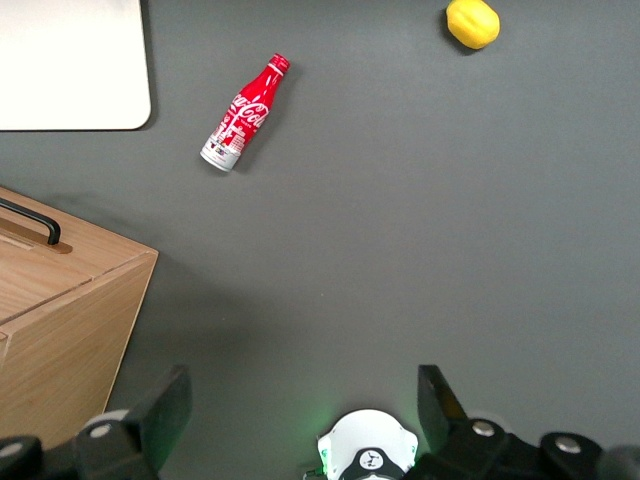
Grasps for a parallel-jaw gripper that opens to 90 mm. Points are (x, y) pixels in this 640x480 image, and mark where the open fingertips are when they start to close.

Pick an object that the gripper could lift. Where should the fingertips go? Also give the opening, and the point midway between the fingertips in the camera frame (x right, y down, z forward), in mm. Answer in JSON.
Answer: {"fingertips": [[229, 98], [268, 127]], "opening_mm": 71, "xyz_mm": [-115, -195, 588]}

